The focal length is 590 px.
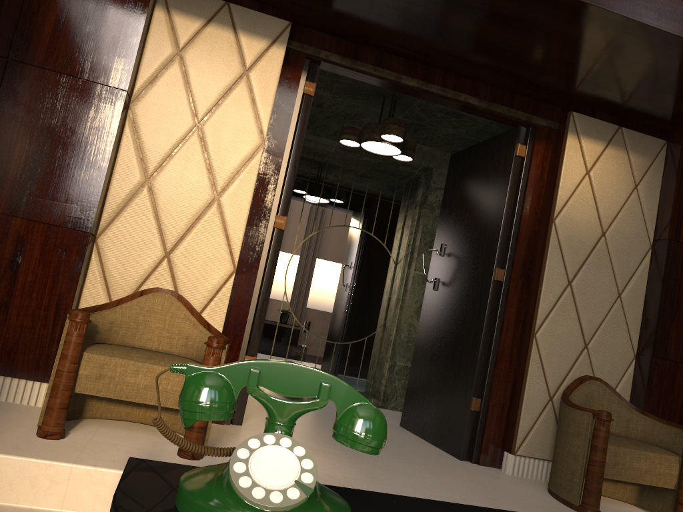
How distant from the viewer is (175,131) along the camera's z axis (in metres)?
2.57

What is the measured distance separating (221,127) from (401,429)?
2.10 m

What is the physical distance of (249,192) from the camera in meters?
2.64

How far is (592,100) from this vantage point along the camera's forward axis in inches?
119

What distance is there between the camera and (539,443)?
2.90 meters

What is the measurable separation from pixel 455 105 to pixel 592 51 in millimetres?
732

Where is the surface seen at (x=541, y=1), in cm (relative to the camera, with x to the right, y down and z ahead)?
(77, -99, 229)

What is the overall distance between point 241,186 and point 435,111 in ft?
5.71

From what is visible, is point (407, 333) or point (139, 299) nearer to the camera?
point (139, 299)

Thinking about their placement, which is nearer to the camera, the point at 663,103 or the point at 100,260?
the point at 100,260

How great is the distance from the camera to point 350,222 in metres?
4.73

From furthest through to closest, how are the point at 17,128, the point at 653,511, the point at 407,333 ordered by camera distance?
the point at 407,333 → the point at 653,511 → the point at 17,128

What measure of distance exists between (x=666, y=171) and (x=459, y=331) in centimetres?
140

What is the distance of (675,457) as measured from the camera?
2561 millimetres

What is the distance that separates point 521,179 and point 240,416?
1876mm

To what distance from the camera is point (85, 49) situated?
95.3 inches

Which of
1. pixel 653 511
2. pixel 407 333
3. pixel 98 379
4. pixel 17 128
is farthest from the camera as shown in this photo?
pixel 407 333

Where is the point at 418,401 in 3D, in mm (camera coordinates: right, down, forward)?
(462, 870, 3546)

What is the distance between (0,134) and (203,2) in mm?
1026

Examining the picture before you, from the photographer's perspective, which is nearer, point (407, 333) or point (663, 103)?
point (663, 103)

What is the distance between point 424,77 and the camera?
3.02 m

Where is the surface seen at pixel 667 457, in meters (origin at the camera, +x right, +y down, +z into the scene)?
(1.41, 0.87, 2.55)

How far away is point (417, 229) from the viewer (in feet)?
15.1
